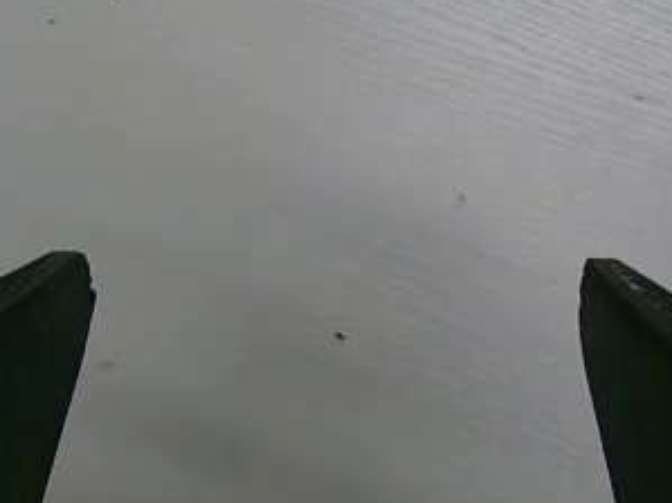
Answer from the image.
Query: how far apart the surface at <362, 86> and the surface at <39, 140>
Use a full sentence.
Result: Taking depth into account, the surface at <362, 86> and the surface at <39, 140> are 123 millimeters apart.
Query: The surface at <459, 373> to the surface at <100, 286>, how far? Use a full sentence.
Result: Measured in 3D, the distance from the surface at <459, 373> to the surface at <100, 286> is 136 millimeters.
Query: How far back from the lens is the surface at <459, 373>? Use a full sentence.
Result: In this image, the depth of the surface at <459, 373> is roughly 323 millimeters.
Query: What is the depth value of the surface at <520, 360>? Use a full sentence.
Result: The picture puts the surface at <520, 360> at a depth of 321 millimeters.
Query: Does the surface at <362, 86> fall at a range of less than 100 millimeters from the camera?
Result: No.
